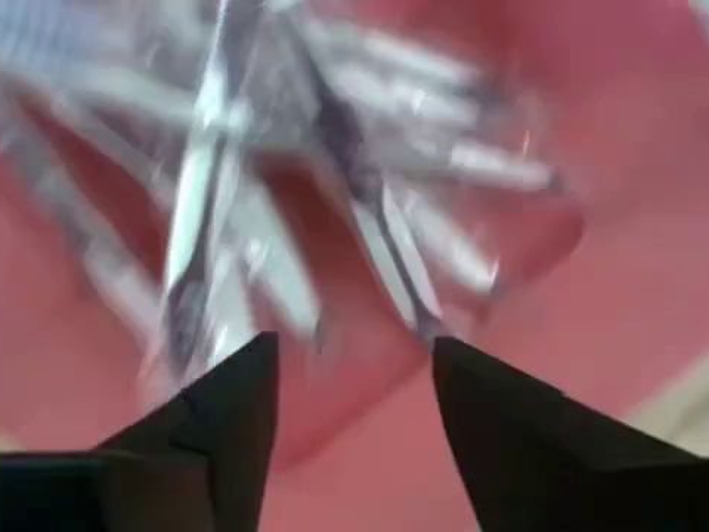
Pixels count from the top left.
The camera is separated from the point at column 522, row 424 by 2.8 inches.
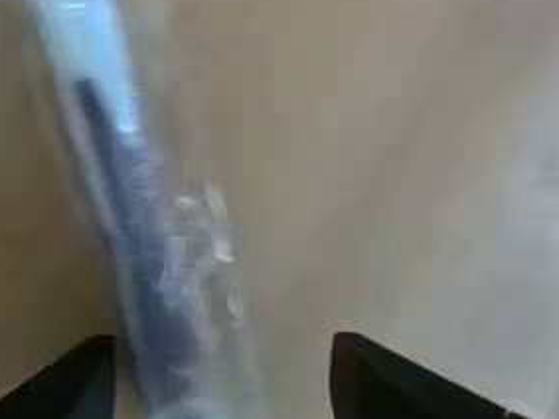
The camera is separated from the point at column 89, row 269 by 4.0 inches.
